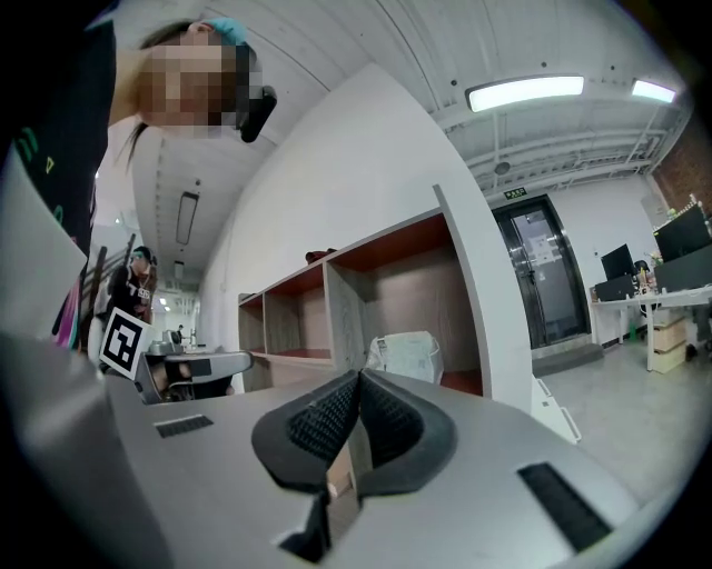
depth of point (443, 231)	28cm.
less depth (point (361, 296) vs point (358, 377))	Point (358, 377).
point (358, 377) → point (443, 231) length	28cm.
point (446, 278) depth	33cm.
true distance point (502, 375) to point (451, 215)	30cm.
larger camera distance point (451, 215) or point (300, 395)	Point (451, 215).
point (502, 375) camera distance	23cm.
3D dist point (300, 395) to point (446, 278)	34cm.
